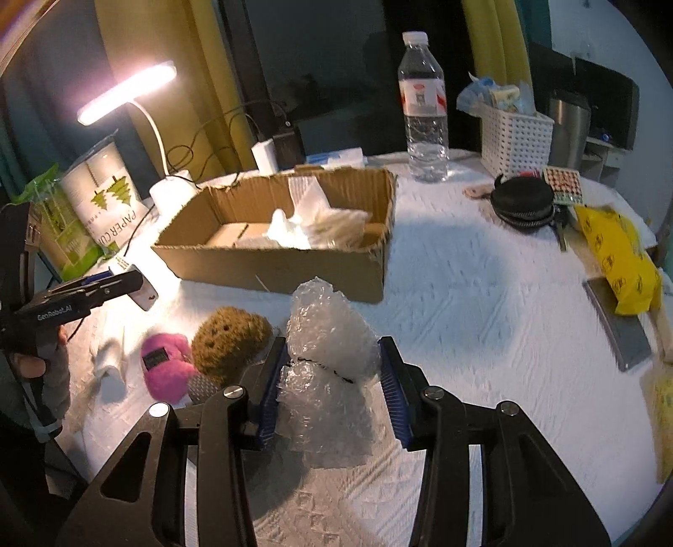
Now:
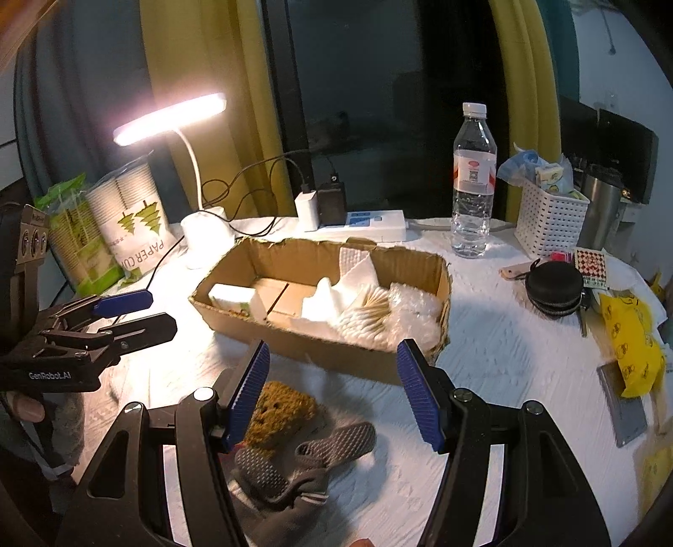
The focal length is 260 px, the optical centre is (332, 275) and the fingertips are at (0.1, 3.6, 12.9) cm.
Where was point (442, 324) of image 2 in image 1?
[385, 222]
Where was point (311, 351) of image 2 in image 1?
[260, 271]
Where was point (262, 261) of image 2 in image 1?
[222, 207]
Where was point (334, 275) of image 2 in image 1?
[288, 207]
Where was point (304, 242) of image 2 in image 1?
[256, 180]
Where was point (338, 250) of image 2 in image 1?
[288, 180]
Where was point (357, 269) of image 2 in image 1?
[308, 196]
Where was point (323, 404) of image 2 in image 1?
[277, 327]
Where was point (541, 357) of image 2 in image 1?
[516, 268]
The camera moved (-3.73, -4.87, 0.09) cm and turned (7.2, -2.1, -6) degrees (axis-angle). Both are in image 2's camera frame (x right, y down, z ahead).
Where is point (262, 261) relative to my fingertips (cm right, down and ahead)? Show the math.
In image 1: (222, 207)
Lens distortion: too large to triangulate
Estimated depth ≈ 35.1 cm
Right of the camera ≈ -9.8 cm
Down from the camera ≈ -1.8 cm
From the fingertips = (right, down, depth) − fingertips = (-9.8, -1.8, 35.1) − (0.1, 3.6, 12.9) = (-9.9, -5.4, 22.2) cm
Between the fingers? no
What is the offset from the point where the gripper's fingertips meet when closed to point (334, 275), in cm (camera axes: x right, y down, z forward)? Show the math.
In image 1: (288, 207)
Lens distortion: too large to triangulate
Estimated depth ≈ 31.7 cm
Right of the camera = (x − centre x) × depth ÷ focal length = (334 − 332) × 31.7 ÷ 260 = 0.2 cm
Down from the camera = (y − centre y) × depth ÷ focal length = (275 − 275) × 31.7 ÷ 260 = 0.0 cm
From the fingertips = (right, down, depth) − fingertips = (0.2, 0.0, 31.7) − (0.1, 3.6, 12.9) = (0.1, -3.6, 18.8) cm
Between the fingers? no
